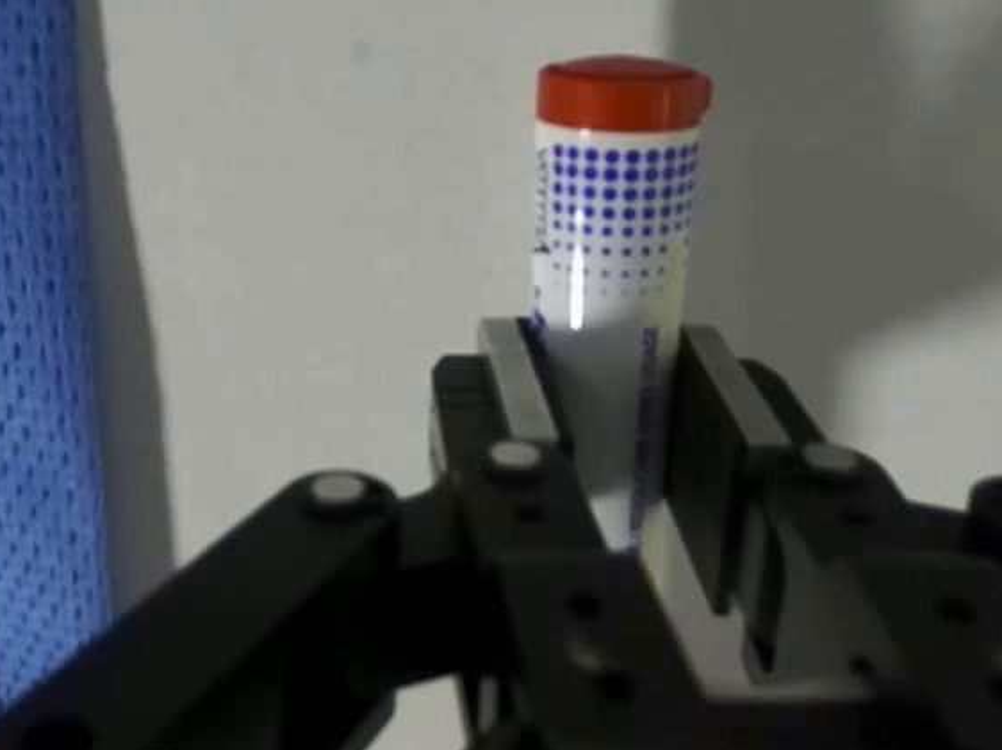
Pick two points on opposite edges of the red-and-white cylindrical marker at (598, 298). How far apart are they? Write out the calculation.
Physical span: about 1.8 cm
Edge pixels: (535, 290), (680, 309)
Span in the image = sqrt((680 - 535)^2 + (309 - 290)^2) = 146 px
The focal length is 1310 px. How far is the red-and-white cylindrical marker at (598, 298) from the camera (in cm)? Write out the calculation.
Distance from the camera = focal length * physical span / span in the image = 1310 * 1.8 / 146 = 16.2 cm
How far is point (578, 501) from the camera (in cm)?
12.3
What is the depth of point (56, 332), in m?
0.19
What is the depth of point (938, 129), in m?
0.18
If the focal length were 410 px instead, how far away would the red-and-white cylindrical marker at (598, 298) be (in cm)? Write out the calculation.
Distance from the camera = focal length * physical span / span in the image = 410 * 1.8 / 146 = 5.1 cm
